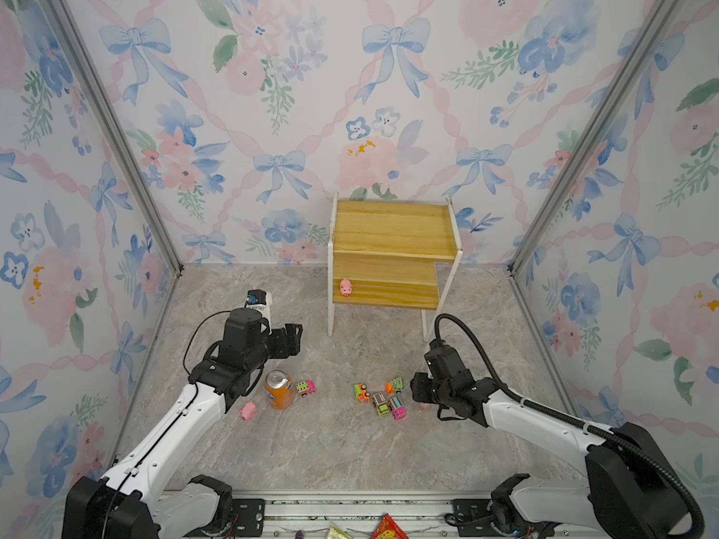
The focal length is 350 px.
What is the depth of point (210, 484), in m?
0.662
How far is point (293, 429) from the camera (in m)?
0.882
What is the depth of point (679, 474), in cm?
68.4
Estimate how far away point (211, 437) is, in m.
0.868
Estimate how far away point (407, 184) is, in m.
1.033
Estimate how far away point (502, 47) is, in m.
0.776
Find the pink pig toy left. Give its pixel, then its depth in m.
(249, 408), 0.891 m
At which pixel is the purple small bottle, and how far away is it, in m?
(298, 534), 0.735 m
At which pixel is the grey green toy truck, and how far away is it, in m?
(382, 404), 0.888 m
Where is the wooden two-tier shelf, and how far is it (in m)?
(404, 255), 0.797 m
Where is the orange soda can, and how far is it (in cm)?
(278, 388), 83.5 cm
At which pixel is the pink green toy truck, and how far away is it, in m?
(304, 387), 0.917 m
